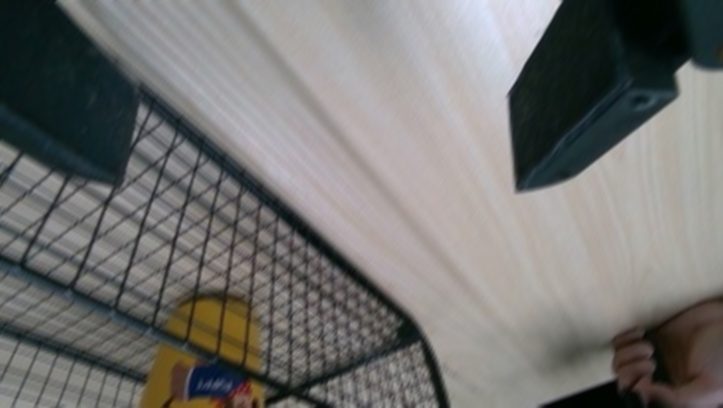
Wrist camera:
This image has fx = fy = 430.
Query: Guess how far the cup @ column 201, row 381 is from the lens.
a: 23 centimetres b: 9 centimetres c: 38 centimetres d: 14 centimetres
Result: a
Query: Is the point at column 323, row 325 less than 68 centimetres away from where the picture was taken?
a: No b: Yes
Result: b
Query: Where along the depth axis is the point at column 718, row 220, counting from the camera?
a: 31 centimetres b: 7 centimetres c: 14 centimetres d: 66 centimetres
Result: a
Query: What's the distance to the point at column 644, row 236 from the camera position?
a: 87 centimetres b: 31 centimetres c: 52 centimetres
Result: b
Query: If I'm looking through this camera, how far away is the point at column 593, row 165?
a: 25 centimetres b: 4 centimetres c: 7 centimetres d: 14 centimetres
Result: a
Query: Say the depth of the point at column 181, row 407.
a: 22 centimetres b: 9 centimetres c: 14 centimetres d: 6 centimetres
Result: a
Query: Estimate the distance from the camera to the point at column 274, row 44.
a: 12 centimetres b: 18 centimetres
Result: b
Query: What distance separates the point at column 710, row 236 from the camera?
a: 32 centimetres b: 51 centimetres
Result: a
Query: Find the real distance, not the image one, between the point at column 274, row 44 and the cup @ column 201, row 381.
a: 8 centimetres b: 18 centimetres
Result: b
